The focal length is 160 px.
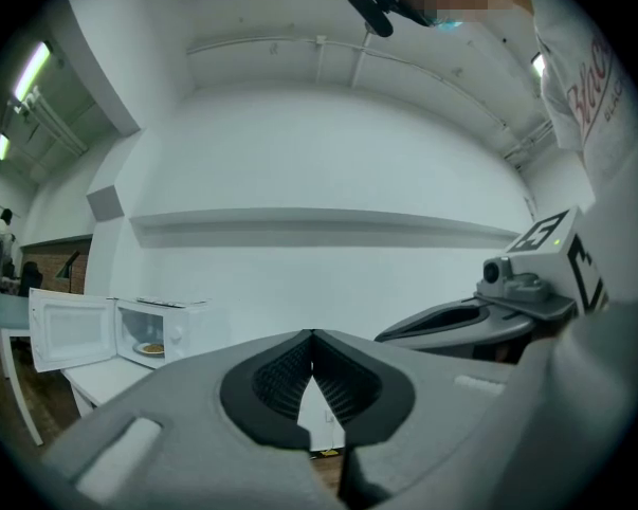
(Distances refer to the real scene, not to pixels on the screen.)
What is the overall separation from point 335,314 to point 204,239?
0.87 metres

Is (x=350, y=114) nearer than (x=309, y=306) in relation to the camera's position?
No

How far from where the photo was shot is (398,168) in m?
0.93

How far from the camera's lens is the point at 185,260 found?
769 mm

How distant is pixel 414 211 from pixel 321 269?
659 millimetres

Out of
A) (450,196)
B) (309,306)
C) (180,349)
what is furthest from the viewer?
(450,196)

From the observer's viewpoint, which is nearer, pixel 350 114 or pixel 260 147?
pixel 260 147

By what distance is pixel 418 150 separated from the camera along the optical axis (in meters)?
1.02

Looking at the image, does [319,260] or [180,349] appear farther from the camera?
[319,260]

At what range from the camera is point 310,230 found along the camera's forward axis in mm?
917

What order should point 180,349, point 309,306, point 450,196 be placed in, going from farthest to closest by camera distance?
point 450,196
point 309,306
point 180,349

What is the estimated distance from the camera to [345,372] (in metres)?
0.07

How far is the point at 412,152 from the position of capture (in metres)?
1.00

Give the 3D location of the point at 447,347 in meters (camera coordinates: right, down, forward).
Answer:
(0.068, 0.049, 0.065)

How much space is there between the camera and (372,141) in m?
0.96

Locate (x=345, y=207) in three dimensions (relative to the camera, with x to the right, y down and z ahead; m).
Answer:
(0.136, -0.243, 0.794)

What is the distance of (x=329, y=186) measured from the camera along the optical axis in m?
0.81

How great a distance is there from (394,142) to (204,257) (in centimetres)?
151.7

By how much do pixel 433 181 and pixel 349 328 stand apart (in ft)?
3.81

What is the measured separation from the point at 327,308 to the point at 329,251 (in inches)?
12.47

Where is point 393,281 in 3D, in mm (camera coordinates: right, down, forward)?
(450, 165, 914)

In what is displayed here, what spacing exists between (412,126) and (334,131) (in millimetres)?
863

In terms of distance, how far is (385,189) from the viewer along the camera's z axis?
0.86m
